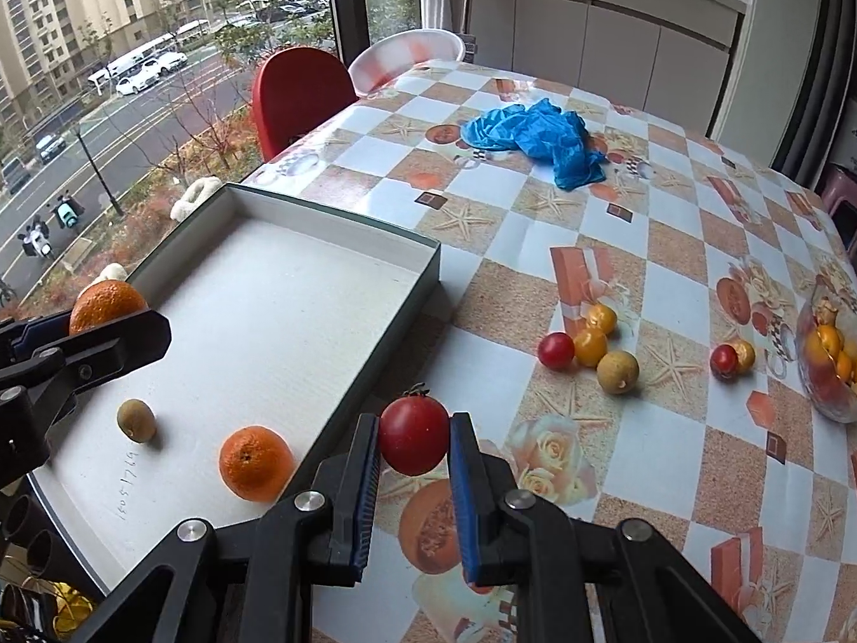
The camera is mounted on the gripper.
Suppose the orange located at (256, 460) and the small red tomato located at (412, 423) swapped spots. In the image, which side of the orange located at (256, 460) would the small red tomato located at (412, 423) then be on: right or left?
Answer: left
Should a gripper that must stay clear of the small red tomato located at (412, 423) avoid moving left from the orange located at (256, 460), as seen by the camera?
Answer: no
